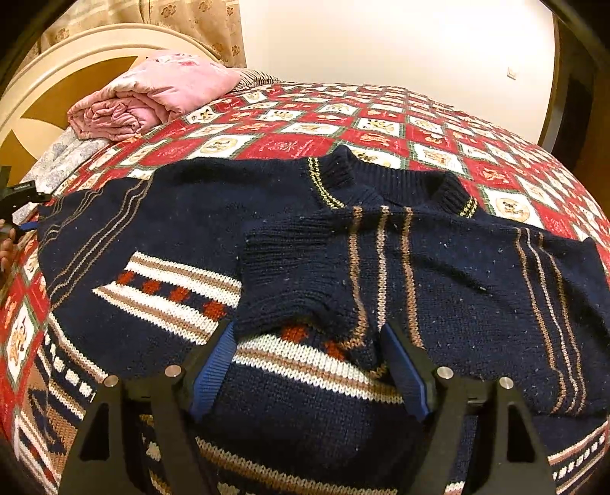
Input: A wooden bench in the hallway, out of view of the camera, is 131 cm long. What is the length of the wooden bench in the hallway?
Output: 131 cm
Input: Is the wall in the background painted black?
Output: No
Input: For the small navy knit sweater at (198, 236) and the spot at (390, 285), how much farther from the camera is the first, in mm?
Output: It's 21 millimetres deeper.
Input: Distance of the spot at (118, 155) relative to the small navy knit sweater at (198, 236), in mm?
Output: Somewhere around 404 millimetres.
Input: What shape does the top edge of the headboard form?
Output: A curved arch
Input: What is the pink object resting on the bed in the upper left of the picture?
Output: It is a folded pink blanket or quilt.
